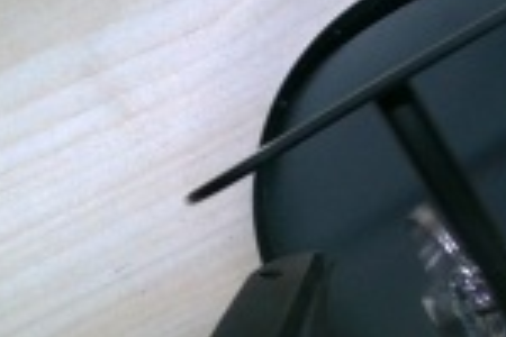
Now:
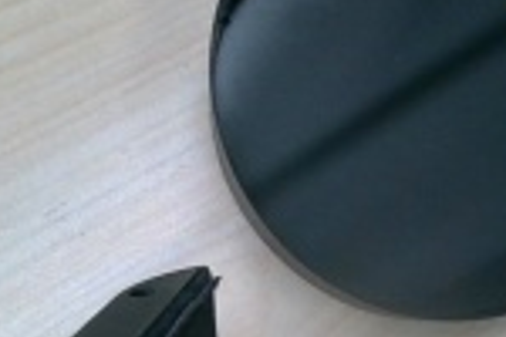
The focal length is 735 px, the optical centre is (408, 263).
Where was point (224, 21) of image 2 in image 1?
[281, 107]
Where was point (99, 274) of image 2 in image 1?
[158, 326]
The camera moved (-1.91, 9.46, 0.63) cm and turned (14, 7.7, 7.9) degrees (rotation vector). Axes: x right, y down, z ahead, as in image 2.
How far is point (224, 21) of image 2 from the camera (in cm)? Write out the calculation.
In image 1: (281, 107)
Lens distortion: small
Without the rotation = (281, 107) rotated by (-14, -7.7, -7.9) degrees = (171, 312)
Shift in y = 312 - 21 = 291 px
Pixels from centre = 312 - 263 = 49 px
Depth = (focal length * move down - pixels from centre * move ahead) / shift = (735 * 9.46 - 49 * 0.63) / 291 = (6953.1 - 30.87) / 291 = 6922.23 / 291 = 23.8 cm
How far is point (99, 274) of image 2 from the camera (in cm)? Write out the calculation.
In image 1: (158, 326)
Lens distortion: small
Without the rotation = (158, 326) rotated by (-14, -7.7, -7.9) degrees = (48, 570)
Shift in y = 570 - 274 = 296 px
Pixels from centre = 570 - 263 = 307 px
Depth = (focal length * move down - pixels from centre * move ahead) / shift = (735 * 9.46 - 307 * 0.63) / 296 = (6953.1 - 193.41) / 296 = 6759.69 / 296 = 22.8 cm
